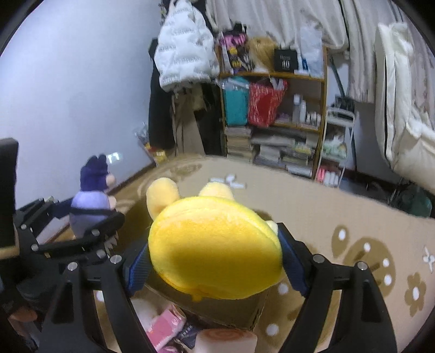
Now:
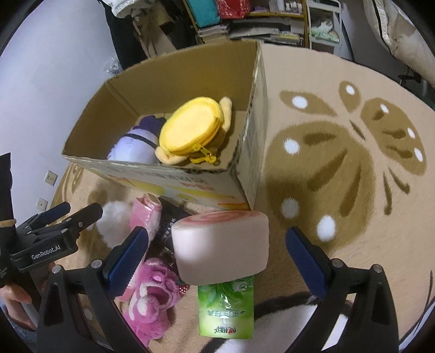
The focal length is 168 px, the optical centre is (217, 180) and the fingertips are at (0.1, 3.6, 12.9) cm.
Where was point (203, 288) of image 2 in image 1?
out of view
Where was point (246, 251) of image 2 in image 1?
out of view
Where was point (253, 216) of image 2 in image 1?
[248, 338]
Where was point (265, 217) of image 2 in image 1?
[255, 338]
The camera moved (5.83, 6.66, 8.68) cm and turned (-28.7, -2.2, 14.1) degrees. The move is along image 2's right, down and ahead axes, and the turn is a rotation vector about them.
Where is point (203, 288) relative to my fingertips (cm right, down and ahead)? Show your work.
In image 1: out of view, so can't triangulate
Depth by eye ≈ 13.2 cm
Right of the camera ≈ -1.3 cm
Down from the camera ≈ 10.1 cm
Offset = (right, down, depth) − fingertips = (-1.3, 10.1, 13.2) − (0.1, 3.6, 12.9) = (-1.4, 6.5, 0.3) cm
Would closing now pinch that exact spot? no
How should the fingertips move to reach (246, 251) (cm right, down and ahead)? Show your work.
In image 1: out of view, so can't triangulate
Depth by eye ≈ 12.2 cm
Right of the camera ≈ 2.3 cm
Down from the camera ≈ 5.5 cm
Offset = (right, down, depth) − fingertips = (2.3, 5.5, 12.2) − (0.1, 3.6, 12.9) = (2.2, 1.9, -0.7) cm
Would closing now pinch that exact spot? maybe
